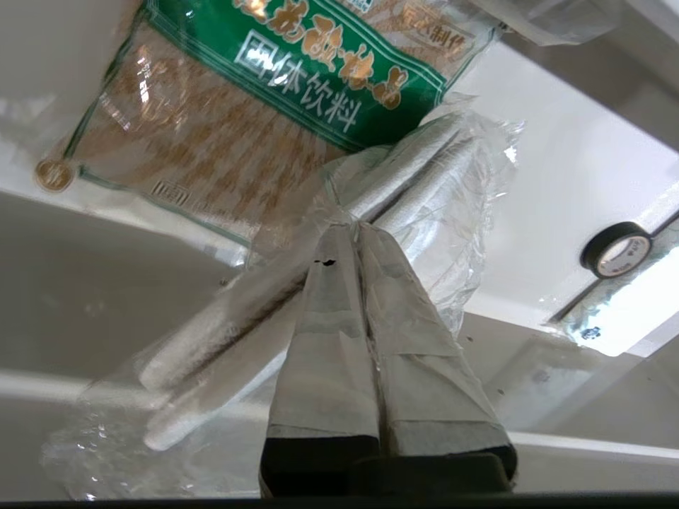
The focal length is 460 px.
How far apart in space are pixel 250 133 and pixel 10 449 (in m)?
0.21

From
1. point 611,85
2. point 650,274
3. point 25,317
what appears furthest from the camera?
point 650,274

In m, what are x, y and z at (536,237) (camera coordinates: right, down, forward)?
(0.206, -0.017, 0.497)

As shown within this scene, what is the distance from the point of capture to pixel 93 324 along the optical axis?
0.27m

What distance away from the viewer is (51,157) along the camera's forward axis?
0.28 metres

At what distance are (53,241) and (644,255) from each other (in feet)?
1.85

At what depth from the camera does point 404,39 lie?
0.29 metres

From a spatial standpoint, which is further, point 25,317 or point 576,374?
point 576,374

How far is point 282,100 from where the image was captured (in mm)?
280

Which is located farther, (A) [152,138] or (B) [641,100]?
(B) [641,100]

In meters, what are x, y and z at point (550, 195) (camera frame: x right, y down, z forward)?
(0.206, -0.058, 0.464)

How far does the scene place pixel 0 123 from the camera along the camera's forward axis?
0.948 ft

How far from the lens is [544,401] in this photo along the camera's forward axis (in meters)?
0.46

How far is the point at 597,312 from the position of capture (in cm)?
54.0

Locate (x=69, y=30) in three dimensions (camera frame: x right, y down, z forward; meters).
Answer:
(-0.165, -0.136, 0.270)

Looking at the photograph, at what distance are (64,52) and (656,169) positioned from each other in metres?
0.53

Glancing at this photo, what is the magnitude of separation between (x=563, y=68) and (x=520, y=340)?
0.969 feet

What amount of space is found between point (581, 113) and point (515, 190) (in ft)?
0.27

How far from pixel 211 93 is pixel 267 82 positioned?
1.32 inches

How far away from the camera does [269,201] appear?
1.049ft

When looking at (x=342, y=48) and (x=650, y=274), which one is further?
(x=650, y=274)

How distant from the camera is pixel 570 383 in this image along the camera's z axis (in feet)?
1.67

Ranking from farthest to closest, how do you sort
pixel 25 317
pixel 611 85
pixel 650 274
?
pixel 650 274 → pixel 611 85 → pixel 25 317
